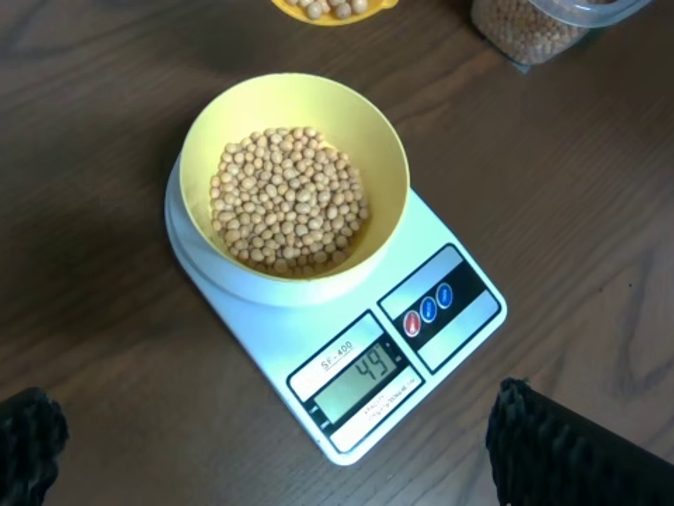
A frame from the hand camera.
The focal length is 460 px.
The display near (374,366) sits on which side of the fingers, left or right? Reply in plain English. The display near (374,366) is positioned to the gripper's right.
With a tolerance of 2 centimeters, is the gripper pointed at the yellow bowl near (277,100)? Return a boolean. False
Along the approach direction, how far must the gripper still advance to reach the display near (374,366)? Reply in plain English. Along where the gripper points, the separation between its tips and the display near (374,366) is 143 millimeters.
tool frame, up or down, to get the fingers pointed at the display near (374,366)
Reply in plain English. In the end effector's frame, pointing straight at the display near (374,366) requires the gripper to move down.
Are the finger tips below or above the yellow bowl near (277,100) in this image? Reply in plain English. The finger tips appear below the yellow bowl near (277,100) in the image.
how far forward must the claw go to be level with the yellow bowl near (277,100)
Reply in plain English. In the gripper's forward direction, the gap from the tips to the yellow bowl near (277,100) measures 208 millimeters.
